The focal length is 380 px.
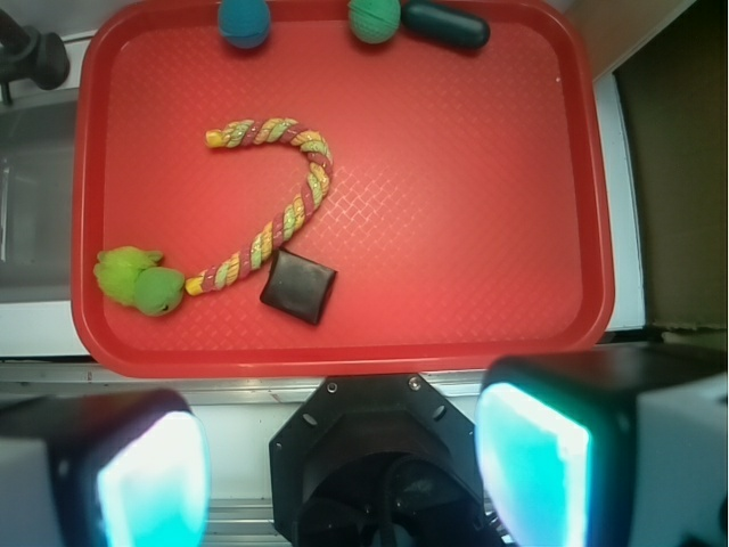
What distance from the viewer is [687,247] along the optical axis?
262mm

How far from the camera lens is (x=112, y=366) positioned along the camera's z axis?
0.884 feet

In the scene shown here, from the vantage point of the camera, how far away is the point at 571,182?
11.67 inches

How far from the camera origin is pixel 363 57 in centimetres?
29.8

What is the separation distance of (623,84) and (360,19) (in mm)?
235

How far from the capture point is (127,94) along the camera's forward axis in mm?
292

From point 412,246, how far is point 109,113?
26.6cm

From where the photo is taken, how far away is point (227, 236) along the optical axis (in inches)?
11.29

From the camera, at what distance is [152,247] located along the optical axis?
28.5cm

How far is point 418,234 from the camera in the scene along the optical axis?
0.290m

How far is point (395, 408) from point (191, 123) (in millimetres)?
269

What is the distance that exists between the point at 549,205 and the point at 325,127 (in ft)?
0.621

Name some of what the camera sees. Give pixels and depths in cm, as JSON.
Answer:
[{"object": "ball", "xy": [375, 18], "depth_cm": 26.5}]

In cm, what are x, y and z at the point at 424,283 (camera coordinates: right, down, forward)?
(6.0, 0.3, 28.8)

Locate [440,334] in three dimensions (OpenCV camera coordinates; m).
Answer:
(0.072, 0.042, 0.287)
